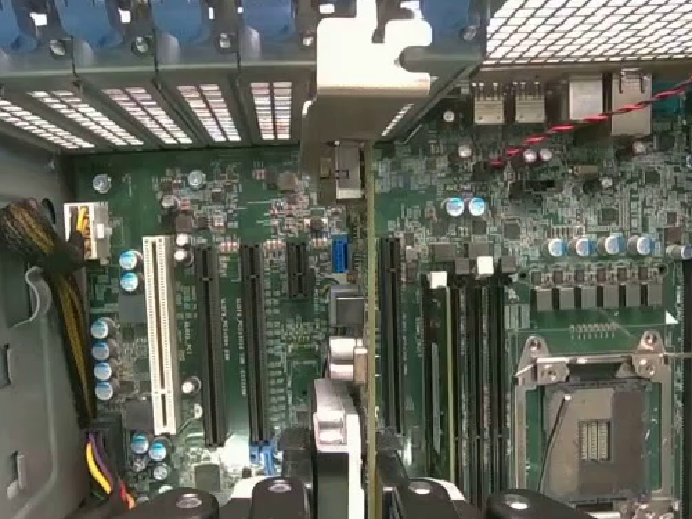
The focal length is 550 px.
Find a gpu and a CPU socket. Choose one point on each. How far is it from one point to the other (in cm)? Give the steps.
Gpu: pixel (367, 356), depth ≈ 14.2 cm
CPU socket: pixel (591, 425), depth ≈ 25.5 cm
Offset in the image plane ≈ 12.8 cm
Depth offset = 25.5 - 14.2 = 11.3 cm
Straight-line distance = √(offset in the image plane² + depth offset²) = √(12.8² + 11.3²) = 17.1 cm
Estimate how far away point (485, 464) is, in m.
0.253
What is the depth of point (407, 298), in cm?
24.8
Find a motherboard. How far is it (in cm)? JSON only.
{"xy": [503, 287], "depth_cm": 24.3}
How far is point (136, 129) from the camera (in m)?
0.199
